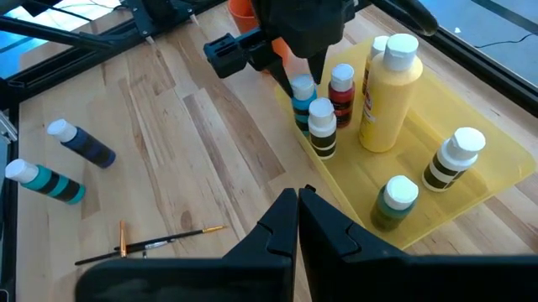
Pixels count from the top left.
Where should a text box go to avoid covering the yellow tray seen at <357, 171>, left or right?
Left
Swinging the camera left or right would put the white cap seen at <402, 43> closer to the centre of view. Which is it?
Right
